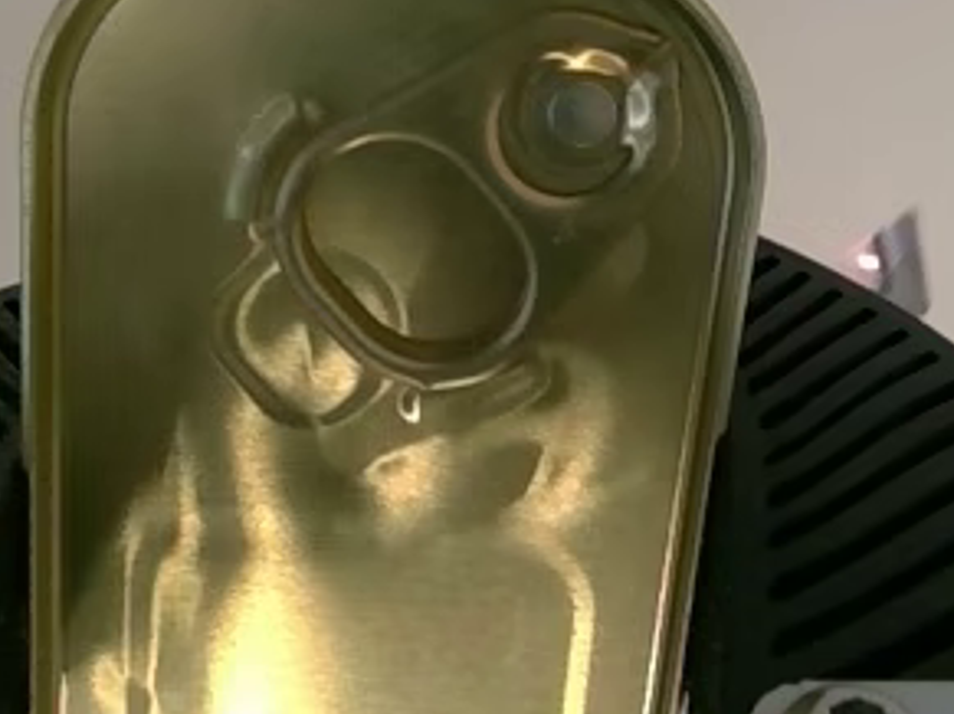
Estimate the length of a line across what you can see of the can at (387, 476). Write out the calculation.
Actual span: about 5.3 cm
Edge pixels: (26, 440), (698, 507)
Span in pixels = sqrt((698 - 26)^2 + (507 - 440)^2) = 675 px
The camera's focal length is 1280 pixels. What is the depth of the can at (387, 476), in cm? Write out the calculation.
Depth = focal length * actual span / span in pixels = 1280 * 5.3 / 675 = 10.1 cm
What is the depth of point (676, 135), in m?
0.097
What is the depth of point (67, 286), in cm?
9.7
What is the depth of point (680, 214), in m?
0.098
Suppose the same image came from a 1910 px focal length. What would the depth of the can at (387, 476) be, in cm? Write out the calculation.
Depth = focal length * actual span / span in pixels = 1910 * 5.3 / 675 = 15.0 cm
